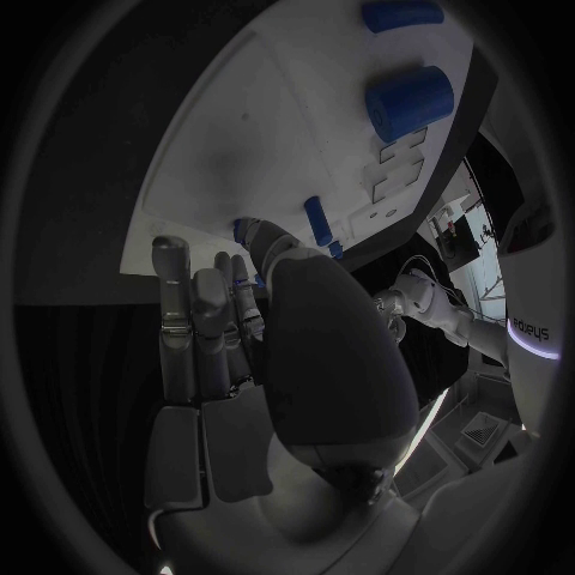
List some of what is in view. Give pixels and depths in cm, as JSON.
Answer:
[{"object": "board", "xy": [277, 131], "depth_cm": 7.6}]

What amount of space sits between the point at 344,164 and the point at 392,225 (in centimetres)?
29.8

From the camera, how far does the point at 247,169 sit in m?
0.09

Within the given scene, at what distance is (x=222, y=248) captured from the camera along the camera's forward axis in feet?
0.59

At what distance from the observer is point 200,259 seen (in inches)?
7.14

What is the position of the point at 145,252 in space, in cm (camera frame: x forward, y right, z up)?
(12.5, -13.7, 2.8)

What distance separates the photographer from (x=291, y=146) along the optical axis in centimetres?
8.8

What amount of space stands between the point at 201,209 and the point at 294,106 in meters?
0.08

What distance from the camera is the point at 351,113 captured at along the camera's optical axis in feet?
0.28

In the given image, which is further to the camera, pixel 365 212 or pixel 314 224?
pixel 365 212

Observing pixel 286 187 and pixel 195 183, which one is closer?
pixel 195 183

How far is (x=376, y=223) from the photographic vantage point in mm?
273

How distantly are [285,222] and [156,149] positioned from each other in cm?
12.6

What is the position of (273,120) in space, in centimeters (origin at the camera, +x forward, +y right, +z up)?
(6.9, -0.5, 7.1)

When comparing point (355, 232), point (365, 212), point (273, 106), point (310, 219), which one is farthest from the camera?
point (355, 232)

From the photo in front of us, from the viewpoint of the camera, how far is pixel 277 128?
0.07m

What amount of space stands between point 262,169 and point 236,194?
24 mm

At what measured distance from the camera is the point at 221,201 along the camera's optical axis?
0.10m
